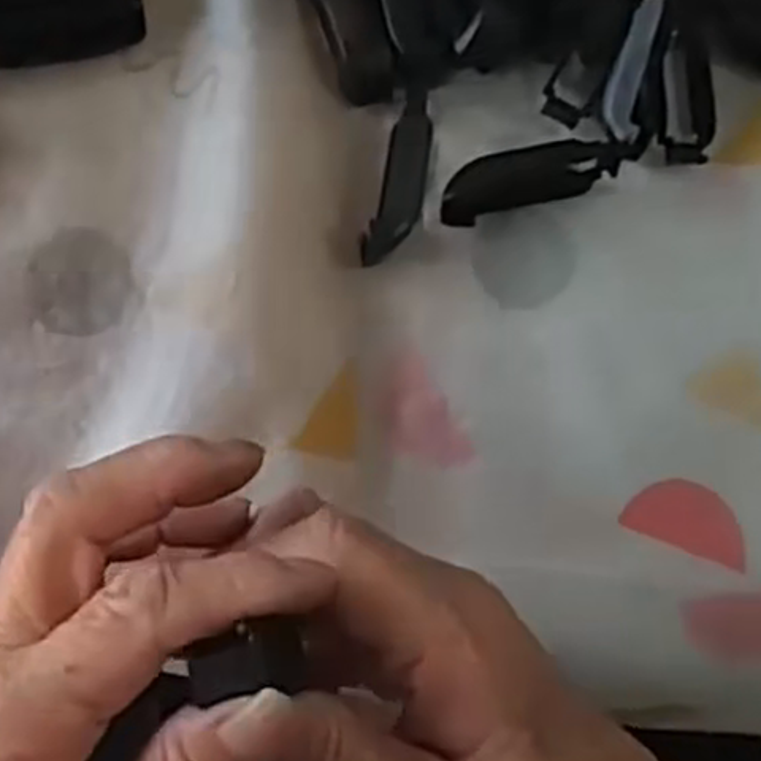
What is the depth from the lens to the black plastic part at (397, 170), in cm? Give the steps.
Opposite edges: (423, 90), (372, 267)
Physical span across the view ≈ 5.7 cm
Span in the image = √((423 - 372)² + (267 - 90)²) = 184 px
Focal length ≈ 1130 px
Distance from the camera = focal length · physical span / span in the image = 1130 · 5.7 / 184 = 35.0 cm
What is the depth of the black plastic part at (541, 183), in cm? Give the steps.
Opposite edges: (441, 201), (623, 151)
Physical span across the view ≈ 5.8 cm
Span in the image = √((623 - 441)² + (201 - 151)²) = 189 px
Distance from the camera = focal length · physical span / span in the image = 1130 · 5.8 / 189 = 34.7 cm
